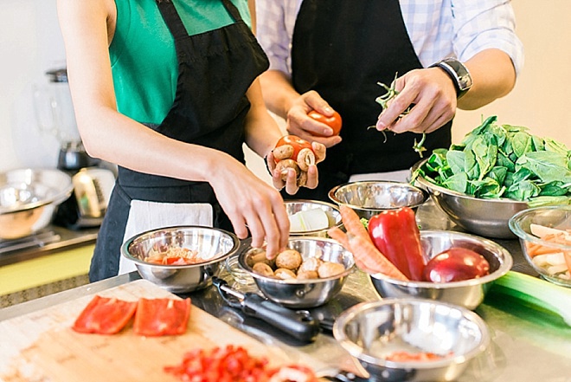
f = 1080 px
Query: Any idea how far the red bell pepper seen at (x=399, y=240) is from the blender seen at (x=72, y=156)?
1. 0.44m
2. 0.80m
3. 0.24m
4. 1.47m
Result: 4
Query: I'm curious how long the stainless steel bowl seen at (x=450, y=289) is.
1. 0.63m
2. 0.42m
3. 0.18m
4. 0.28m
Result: 3
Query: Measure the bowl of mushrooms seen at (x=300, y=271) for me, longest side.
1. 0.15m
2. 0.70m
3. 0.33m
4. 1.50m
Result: 1
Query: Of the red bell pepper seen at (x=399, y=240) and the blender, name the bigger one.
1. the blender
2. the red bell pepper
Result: 1
